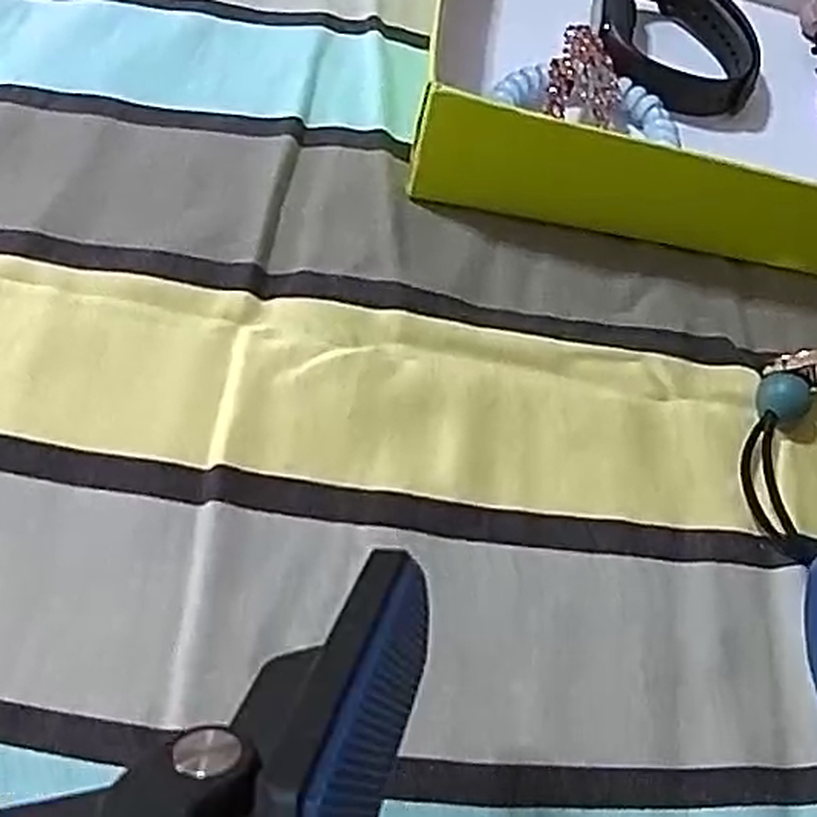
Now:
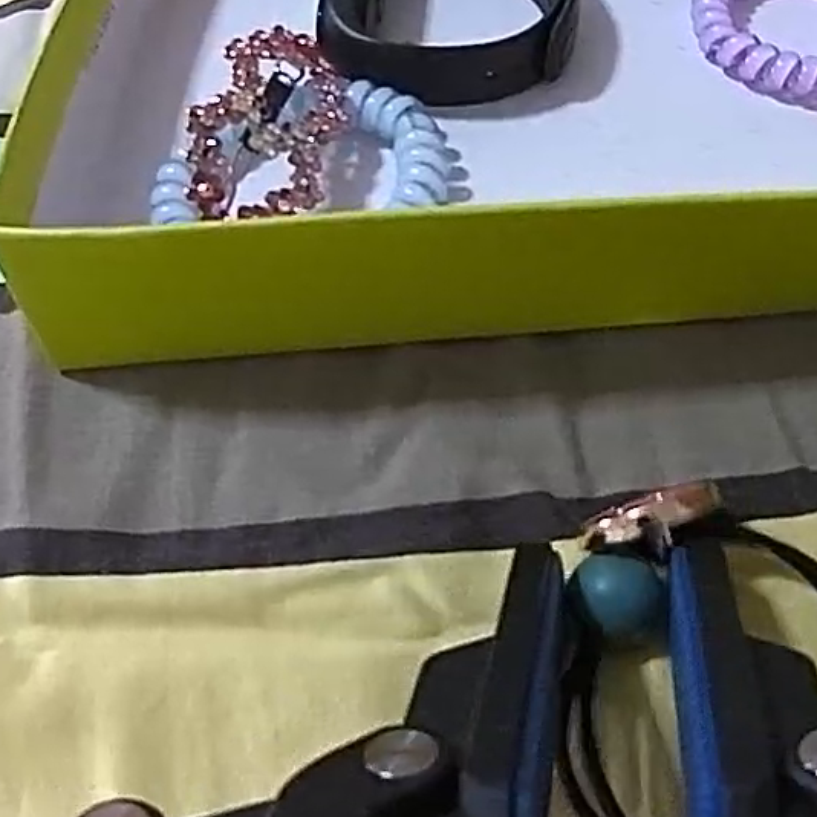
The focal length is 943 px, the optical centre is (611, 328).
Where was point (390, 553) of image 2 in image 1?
[642, 349]
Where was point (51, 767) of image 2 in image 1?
[406, 431]
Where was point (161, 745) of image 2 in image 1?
[491, 429]
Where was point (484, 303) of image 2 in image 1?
[710, 226]
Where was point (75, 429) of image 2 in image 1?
[426, 235]
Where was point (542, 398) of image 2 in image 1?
[728, 291]
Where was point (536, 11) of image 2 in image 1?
[726, 66]
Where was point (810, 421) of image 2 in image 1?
out of view
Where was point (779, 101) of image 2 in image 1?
out of view
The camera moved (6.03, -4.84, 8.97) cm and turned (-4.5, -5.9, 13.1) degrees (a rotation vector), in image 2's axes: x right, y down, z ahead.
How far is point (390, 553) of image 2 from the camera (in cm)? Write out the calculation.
Match in image 1: (642, 349)
Lens distortion: too large to triangulate
Depth by eye ≈ 13.0 cm
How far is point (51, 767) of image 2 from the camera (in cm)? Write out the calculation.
Match in image 1: (406, 431)
Lens distortion: too large to triangulate
Depth by eye ≈ 10.4 cm
